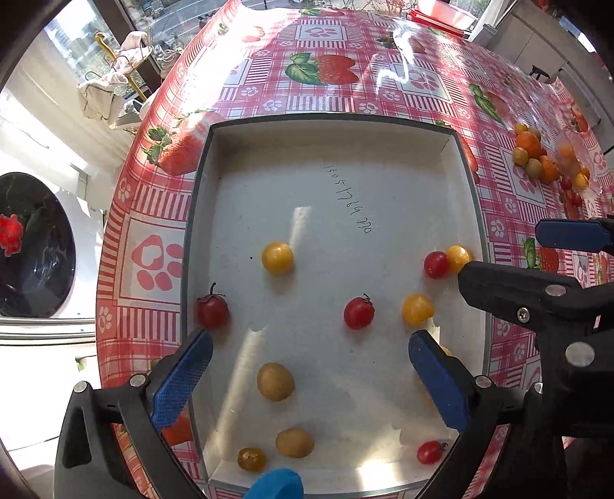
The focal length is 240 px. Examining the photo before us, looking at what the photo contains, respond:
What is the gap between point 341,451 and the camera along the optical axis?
14.5cm

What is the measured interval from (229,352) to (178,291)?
0.063 meters

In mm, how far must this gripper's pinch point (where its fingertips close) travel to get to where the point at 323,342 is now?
39

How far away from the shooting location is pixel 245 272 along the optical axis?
0.172 meters

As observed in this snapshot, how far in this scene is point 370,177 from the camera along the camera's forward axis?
180 millimetres

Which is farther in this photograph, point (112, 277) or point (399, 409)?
point (399, 409)

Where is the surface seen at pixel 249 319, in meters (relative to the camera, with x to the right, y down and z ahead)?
(-0.044, 0.042, 0.166)

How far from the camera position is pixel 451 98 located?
0.206 metres

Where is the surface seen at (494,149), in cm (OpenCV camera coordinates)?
(21.9, -13.3, 19.3)

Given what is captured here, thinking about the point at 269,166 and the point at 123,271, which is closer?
the point at 123,271

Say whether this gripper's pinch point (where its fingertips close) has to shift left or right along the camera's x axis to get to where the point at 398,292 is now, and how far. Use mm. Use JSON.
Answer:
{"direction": "right", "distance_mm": 66}

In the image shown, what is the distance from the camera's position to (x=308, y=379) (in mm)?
157

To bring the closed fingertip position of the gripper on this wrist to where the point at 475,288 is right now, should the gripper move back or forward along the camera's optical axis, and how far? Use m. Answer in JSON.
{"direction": "back", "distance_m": 0.053}

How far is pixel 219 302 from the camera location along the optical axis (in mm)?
156

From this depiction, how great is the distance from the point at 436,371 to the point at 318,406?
0.108 metres

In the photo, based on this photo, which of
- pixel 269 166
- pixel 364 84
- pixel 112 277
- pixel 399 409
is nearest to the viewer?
pixel 112 277

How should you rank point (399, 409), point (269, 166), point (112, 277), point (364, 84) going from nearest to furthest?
point (112, 277), point (399, 409), point (269, 166), point (364, 84)

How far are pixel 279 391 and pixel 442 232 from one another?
0.562ft

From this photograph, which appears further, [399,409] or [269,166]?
[269,166]

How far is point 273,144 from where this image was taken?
7.38 inches

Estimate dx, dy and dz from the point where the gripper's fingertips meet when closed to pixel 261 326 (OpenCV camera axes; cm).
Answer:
(-3.4, 1.2, 3.4)

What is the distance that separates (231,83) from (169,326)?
0.269 metres

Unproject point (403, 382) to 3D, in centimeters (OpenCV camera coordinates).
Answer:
(7.1, 9.2, 15.3)

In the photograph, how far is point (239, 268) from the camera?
172mm

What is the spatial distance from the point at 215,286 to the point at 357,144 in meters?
0.166

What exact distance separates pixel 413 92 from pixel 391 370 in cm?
29.1

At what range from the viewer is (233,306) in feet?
0.549
